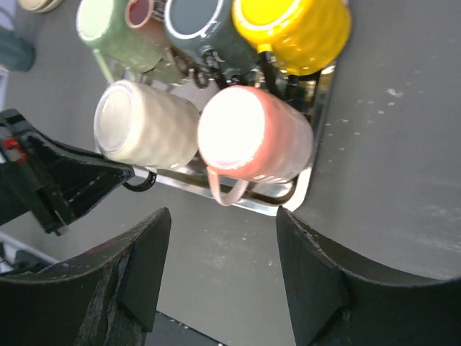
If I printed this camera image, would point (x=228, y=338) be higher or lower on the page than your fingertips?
Lower.
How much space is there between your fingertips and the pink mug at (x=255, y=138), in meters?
0.098 m.
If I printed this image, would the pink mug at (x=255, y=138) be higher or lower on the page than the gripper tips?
Higher.
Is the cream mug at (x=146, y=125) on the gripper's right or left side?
Left.
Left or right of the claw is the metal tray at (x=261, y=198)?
Right.
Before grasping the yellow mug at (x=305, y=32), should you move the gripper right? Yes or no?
Yes.
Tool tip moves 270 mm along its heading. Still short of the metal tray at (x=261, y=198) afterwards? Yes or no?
No.
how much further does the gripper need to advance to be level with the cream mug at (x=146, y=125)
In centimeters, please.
12.7 cm.
